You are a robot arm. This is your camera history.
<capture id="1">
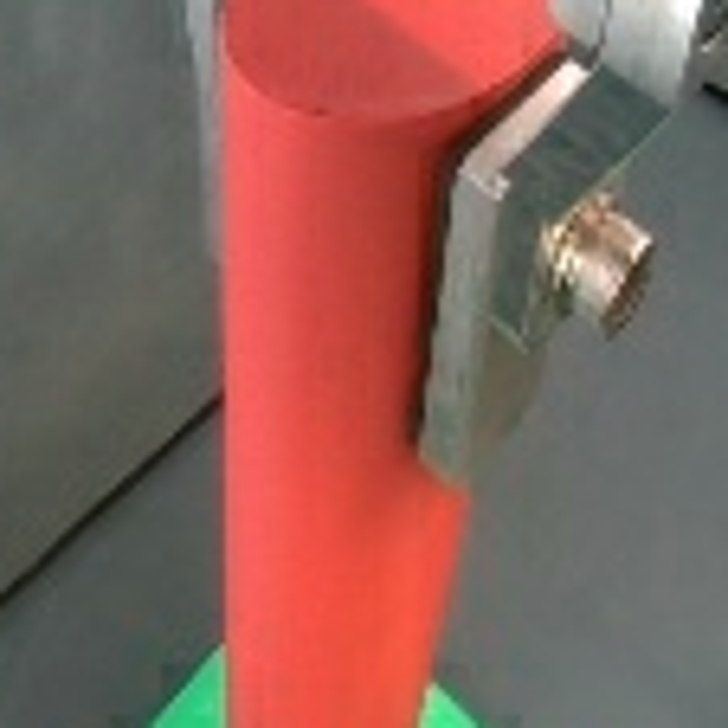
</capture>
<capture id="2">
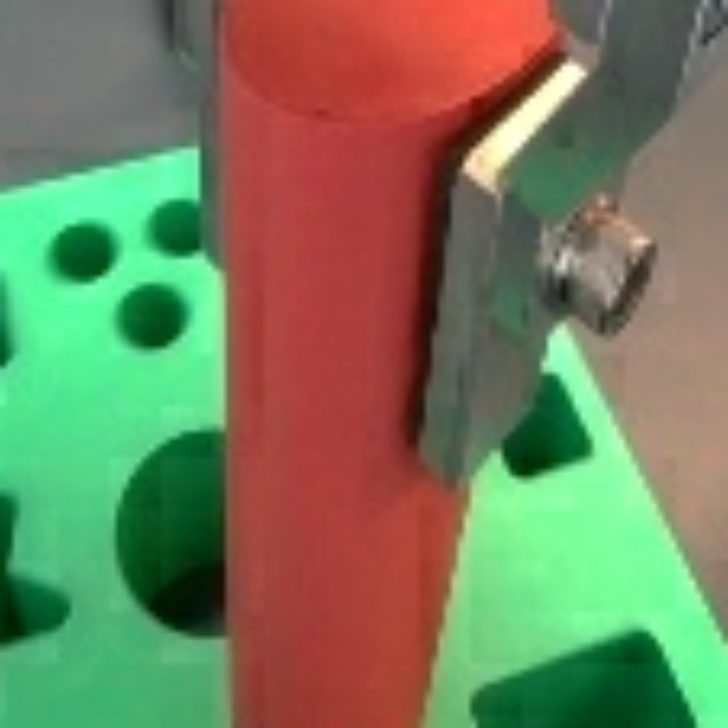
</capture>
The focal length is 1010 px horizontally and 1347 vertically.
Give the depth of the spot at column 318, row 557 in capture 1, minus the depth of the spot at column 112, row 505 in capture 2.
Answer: -0.099 meters
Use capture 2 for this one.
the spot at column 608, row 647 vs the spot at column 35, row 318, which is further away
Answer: The spot at column 35, row 318
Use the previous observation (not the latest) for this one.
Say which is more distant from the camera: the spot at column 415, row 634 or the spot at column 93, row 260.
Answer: The spot at column 93, row 260
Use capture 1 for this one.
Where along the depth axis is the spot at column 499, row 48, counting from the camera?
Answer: Approx. 0.132 meters
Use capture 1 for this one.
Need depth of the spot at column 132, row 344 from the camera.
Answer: Approx. 0.467 meters
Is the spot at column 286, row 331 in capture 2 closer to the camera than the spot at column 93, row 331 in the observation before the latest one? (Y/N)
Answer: Y
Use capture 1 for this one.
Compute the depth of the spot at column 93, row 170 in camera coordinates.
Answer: Approx. 0.456 meters
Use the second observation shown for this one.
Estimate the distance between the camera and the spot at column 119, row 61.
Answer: Approx. 0.452 meters
